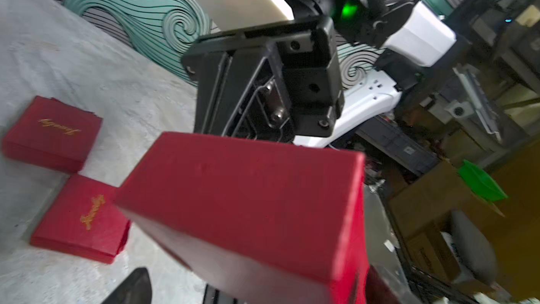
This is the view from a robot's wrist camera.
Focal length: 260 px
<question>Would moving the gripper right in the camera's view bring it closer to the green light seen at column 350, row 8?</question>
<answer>yes</answer>
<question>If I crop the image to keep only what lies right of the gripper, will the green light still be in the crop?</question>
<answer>yes</answer>
